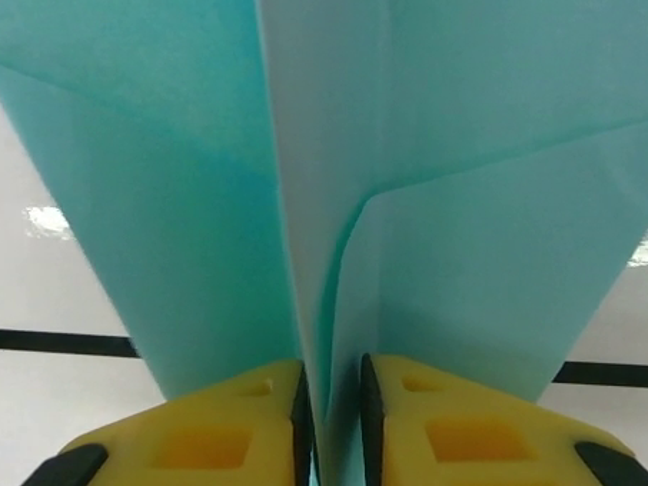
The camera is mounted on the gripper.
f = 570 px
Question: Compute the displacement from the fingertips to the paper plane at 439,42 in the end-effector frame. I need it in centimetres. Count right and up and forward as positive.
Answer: (1.7, 5.1, 2.5)

